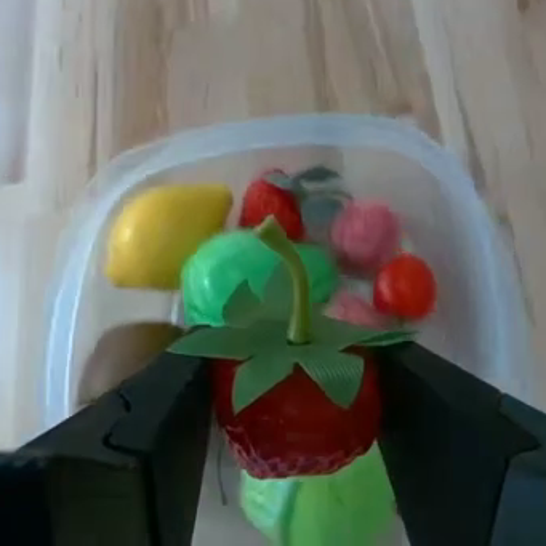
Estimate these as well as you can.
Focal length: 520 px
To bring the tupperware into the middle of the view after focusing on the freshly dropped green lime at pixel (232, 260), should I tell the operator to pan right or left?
Right
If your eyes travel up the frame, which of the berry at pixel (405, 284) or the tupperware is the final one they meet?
The tupperware
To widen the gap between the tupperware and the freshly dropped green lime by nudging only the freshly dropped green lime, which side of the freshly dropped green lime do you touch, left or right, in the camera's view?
Right
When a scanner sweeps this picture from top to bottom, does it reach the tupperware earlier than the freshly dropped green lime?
Yes
